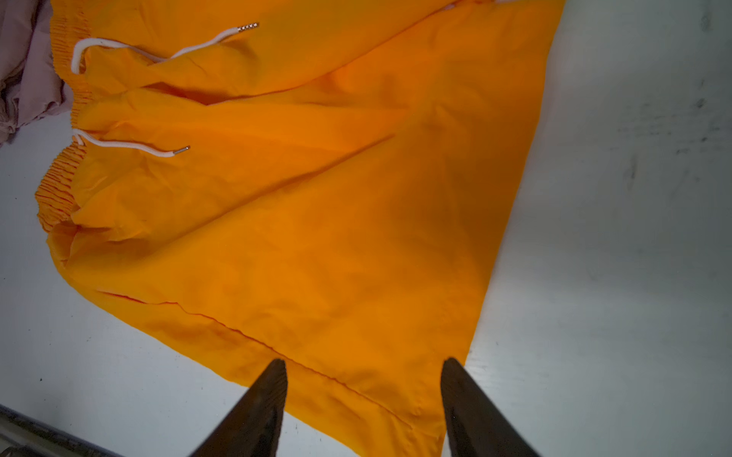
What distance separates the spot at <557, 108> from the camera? Maybe 158 mm.
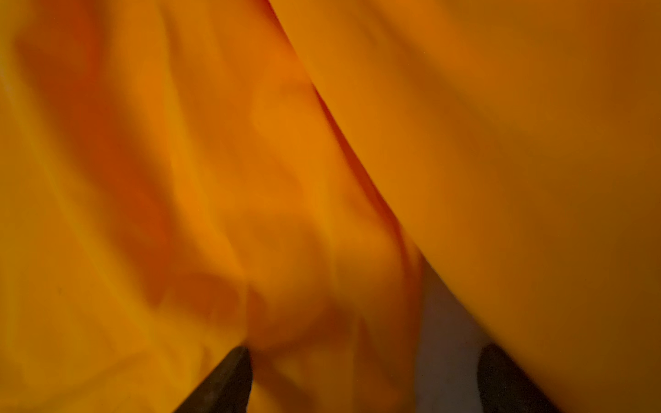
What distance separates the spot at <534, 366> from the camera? Maybe 88 mm.
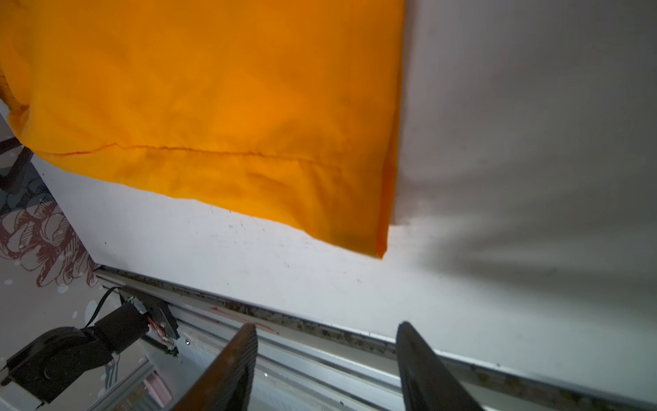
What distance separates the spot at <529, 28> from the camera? Maybe 67 mm.
